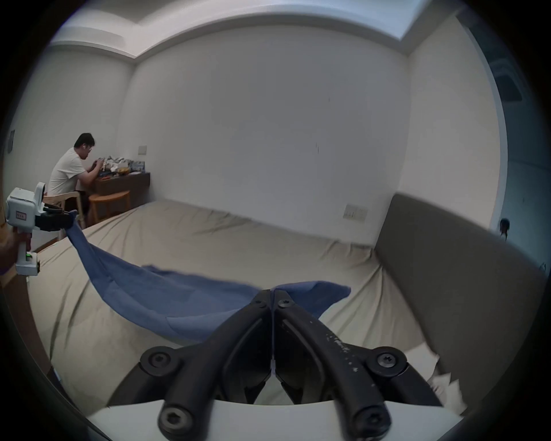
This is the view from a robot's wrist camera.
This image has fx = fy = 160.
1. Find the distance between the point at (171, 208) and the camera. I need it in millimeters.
Around 1202 mm.
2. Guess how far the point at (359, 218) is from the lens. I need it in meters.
Around 1.137 m.
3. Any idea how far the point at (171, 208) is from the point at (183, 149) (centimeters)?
Around 54.2 cm.
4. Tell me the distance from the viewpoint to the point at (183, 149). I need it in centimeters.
Around 122.1 cm.
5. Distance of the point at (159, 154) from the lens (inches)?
Around 50.3 in.
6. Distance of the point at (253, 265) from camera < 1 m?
Yes.
